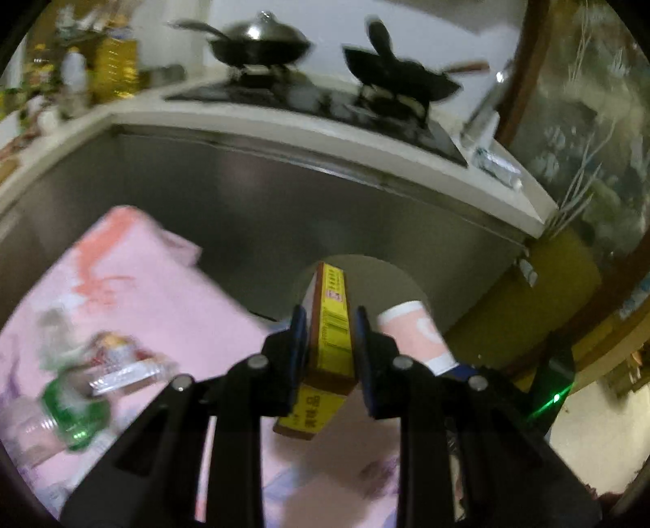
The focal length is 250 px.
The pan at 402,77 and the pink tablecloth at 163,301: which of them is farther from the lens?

pan

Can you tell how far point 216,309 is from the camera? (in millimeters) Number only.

264

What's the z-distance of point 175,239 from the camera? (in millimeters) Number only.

492

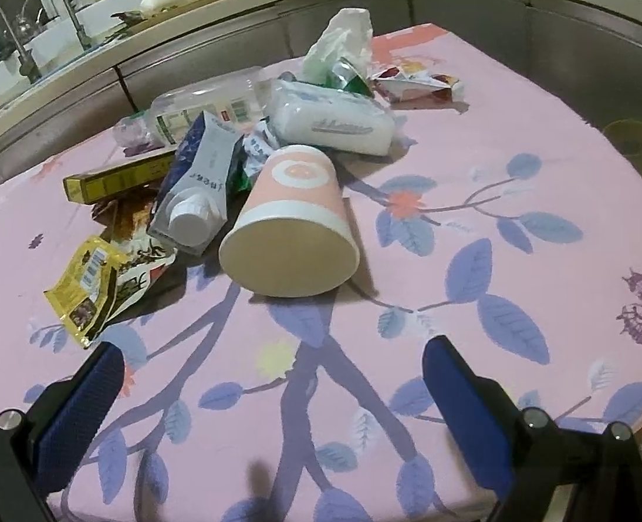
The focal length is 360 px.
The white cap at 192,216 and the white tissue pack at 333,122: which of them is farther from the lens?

white tissue pack

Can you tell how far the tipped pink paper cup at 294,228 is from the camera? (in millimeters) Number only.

178

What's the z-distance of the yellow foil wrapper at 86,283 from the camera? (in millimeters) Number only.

258

